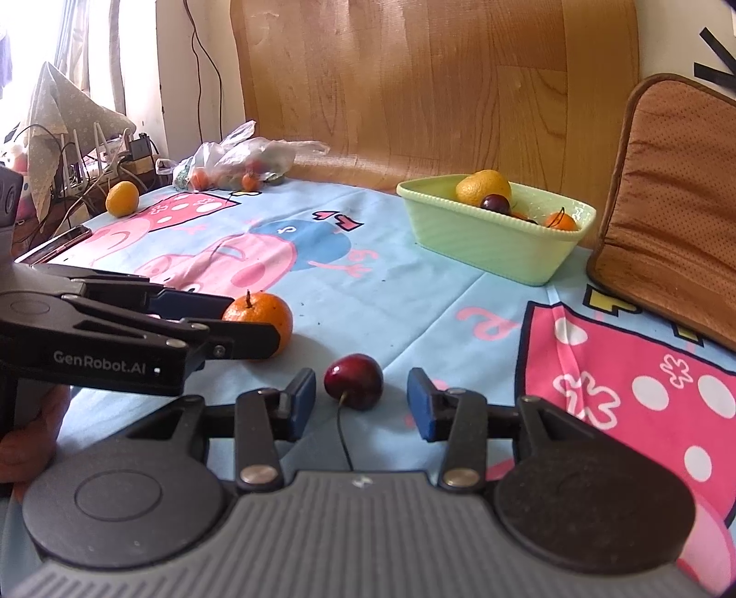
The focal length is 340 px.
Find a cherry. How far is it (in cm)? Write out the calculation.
Pixel: (353, 381)
Endpoints: (332, 364), (380, 396)
Apparent span = √((380 − 332)² + (396 − 364)²) = 58 px
Physical span ≈ 2.6 cm
Distance from the camera = focal length × physical span / apparent span = 340 × 2.6 / 58 = 15.2 cm
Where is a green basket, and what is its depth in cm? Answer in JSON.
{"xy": [517, 250], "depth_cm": 23.8}
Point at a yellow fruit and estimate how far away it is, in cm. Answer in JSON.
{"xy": [121, 202], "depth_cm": 46.9}
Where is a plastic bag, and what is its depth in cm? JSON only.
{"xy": [238, 163], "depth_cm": 51.4}
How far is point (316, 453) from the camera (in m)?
0.137
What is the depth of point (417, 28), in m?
0.355
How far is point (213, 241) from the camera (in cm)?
34.8
